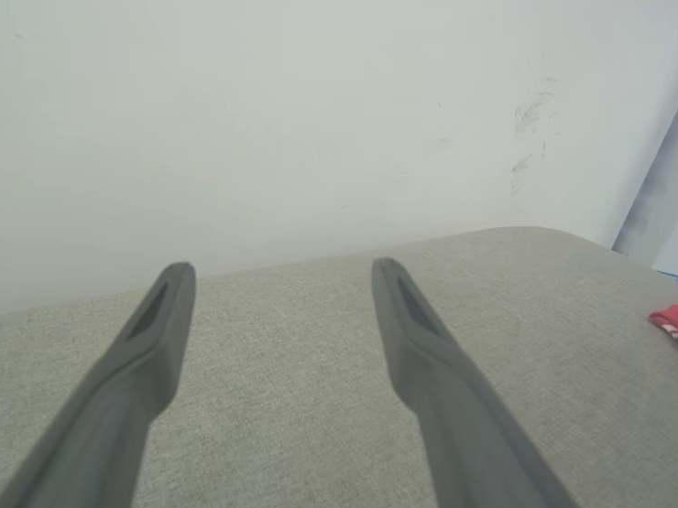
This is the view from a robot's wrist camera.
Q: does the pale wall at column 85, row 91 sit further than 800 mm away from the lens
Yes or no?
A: no
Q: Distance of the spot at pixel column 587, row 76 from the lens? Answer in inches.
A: 30.8 in
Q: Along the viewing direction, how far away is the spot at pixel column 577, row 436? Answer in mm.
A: 268 mm
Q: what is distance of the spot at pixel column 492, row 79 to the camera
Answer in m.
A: 0.665 m
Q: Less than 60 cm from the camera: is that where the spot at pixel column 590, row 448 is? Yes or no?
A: yes
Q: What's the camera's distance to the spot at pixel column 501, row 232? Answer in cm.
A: 55.5 cm
